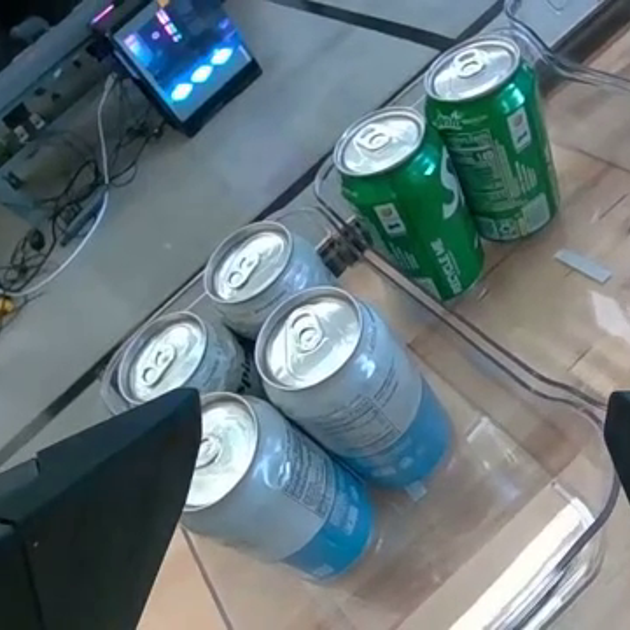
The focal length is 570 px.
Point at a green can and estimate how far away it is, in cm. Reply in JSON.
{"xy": [403, 193], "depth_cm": 31.3}
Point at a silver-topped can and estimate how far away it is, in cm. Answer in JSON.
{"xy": [279, 501], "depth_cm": 24.9}
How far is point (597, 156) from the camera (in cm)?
41.2
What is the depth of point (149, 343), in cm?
30.6
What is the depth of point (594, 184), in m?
0.40
